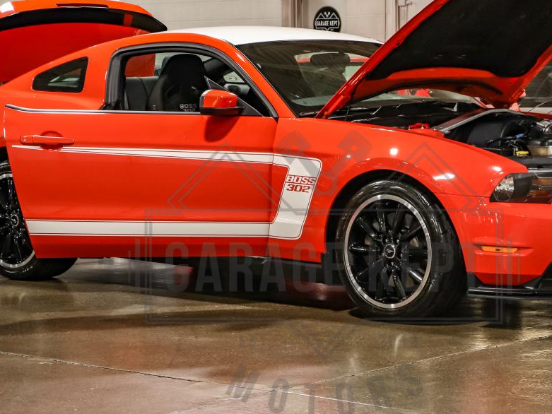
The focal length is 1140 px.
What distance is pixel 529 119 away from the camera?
591 cm

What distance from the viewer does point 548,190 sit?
16.7 ft

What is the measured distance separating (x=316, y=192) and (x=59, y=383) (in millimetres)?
1727

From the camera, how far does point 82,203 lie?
248 inches

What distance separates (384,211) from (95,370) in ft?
5.25

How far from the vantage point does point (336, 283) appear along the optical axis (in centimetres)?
568

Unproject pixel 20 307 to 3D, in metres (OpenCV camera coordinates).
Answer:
(-1.37, 0.54, 6.19)

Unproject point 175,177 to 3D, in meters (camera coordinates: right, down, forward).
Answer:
(-0.52, -0.15, 5.97)

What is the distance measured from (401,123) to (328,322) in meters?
1.12

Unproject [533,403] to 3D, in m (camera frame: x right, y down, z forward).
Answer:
(0.91, 0.69, 4.01)

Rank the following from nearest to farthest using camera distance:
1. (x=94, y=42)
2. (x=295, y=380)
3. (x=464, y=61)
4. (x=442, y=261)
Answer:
(x=295, y=380)
(x=442, y=261)
(x=464, y=61)
(x=94, y=42)

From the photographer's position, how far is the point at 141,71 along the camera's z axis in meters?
6.96

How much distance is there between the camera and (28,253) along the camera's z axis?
7.01 metres

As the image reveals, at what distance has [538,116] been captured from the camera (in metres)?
6.15

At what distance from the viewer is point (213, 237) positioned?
5919mm

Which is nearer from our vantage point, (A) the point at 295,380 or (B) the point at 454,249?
(A) the point at 295,380

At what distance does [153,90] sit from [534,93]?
455 centimetres

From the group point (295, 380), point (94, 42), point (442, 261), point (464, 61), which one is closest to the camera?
point (295, 380)

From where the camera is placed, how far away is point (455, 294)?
17.4 feet

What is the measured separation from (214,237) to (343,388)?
1.83 m

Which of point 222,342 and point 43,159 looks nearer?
point 222,342

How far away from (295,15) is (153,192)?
1169cm

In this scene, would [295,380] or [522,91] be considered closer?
[295,380]
